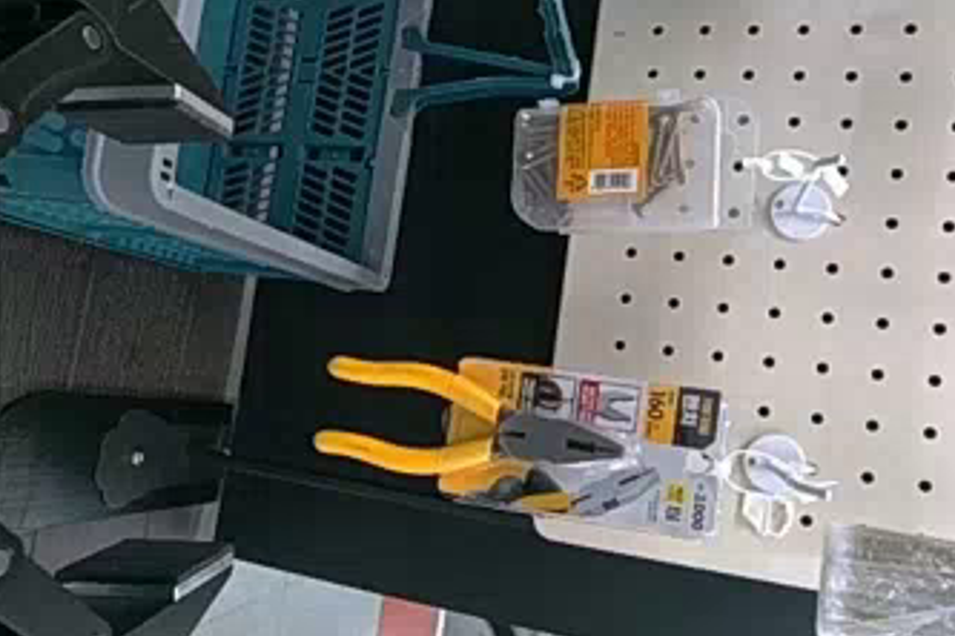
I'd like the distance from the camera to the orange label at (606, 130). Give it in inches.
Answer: About 14.5 inches
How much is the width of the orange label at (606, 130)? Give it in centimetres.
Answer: About 5.3 centimetres
